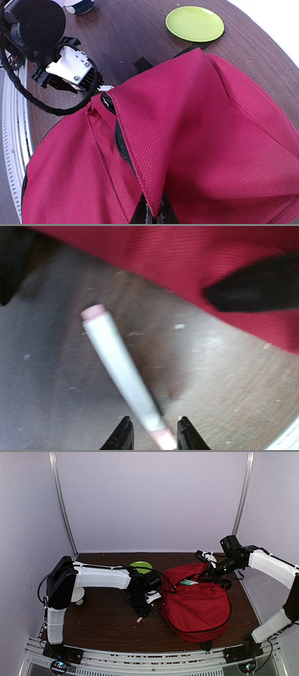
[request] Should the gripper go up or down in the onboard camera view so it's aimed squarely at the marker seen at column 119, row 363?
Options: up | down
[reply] up
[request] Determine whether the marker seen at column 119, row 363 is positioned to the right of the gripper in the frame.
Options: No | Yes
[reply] No
